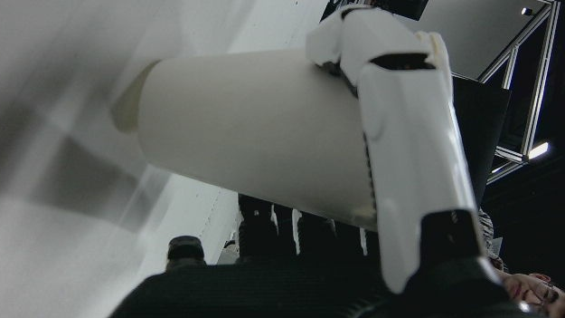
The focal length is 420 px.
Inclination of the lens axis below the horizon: 7°
